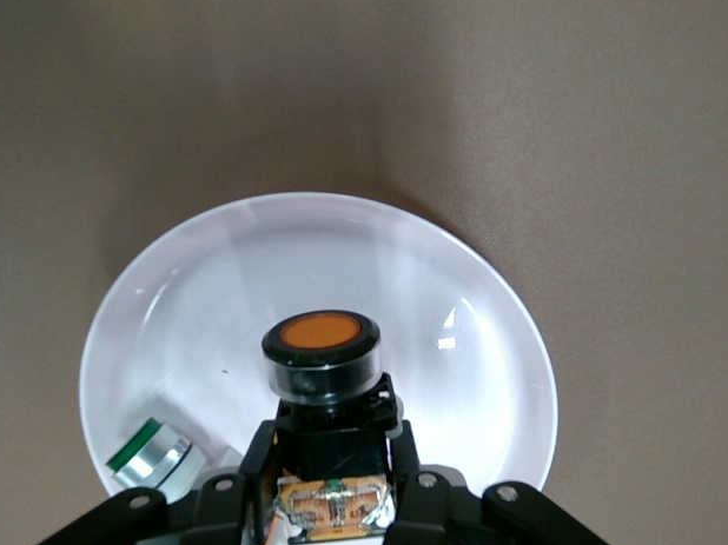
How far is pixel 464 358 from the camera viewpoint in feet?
0.59

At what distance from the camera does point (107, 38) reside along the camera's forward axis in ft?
0.52

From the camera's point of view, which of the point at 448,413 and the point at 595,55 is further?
the point at 448,413

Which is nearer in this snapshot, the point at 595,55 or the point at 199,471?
the point at 595,55

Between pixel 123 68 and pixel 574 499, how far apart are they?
0.25 meters

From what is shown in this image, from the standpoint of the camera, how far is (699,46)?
15.2cm

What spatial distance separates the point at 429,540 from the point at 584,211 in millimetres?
130

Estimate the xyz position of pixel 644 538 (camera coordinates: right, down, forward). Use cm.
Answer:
(12.9, 12.2, 20.5)

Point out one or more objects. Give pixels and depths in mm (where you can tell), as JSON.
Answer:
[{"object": "orange switch", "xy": [322, 341], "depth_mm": 130}, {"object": "green ring", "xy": [152, 456]}, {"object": "plate", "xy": [504, 334], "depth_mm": 173}]

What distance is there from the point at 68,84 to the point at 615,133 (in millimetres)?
196

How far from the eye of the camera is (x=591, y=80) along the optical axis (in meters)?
0.16

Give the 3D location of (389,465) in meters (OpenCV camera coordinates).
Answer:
(0.008, 0.058, 0.136)

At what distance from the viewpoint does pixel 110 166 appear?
17.1 cm

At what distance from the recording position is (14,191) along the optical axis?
0.573 ft

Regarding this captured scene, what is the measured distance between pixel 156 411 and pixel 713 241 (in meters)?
0.23

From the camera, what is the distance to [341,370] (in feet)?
0.40

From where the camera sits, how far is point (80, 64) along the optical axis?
161 mm
